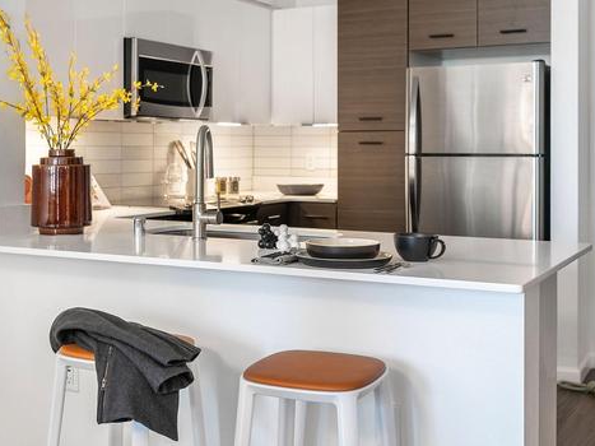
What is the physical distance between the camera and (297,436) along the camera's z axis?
2.71 meters

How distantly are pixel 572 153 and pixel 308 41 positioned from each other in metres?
1.99

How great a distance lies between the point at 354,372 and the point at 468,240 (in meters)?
1.00

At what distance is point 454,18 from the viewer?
207 inches

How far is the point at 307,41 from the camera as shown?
19.8ft

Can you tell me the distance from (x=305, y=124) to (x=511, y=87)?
5.31 ft

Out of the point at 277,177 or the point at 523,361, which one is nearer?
the point at 523,361

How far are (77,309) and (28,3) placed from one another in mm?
2061

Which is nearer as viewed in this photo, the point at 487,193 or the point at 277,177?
the point at 487,193

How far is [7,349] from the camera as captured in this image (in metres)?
3.29

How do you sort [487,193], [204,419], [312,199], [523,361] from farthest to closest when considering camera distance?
[312,199] > [487,193] > [204,419] > [523,361]

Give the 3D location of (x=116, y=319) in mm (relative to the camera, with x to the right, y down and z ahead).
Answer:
(-491, 261, 2495)

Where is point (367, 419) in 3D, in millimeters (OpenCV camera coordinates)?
(201, 567, 2672)

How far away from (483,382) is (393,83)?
323 cm

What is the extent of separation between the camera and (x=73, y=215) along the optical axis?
331cm

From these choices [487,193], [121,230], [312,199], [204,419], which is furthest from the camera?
[312,199]

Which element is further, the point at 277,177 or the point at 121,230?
the point at 277,177

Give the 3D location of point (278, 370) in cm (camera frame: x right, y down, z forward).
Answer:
(-5, 38, 240)

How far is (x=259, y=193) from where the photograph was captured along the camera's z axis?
6.54 m

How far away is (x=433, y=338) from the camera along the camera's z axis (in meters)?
2.57

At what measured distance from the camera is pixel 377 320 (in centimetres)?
265

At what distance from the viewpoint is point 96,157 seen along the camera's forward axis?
525 centimetres

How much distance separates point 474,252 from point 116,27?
262 centimetres
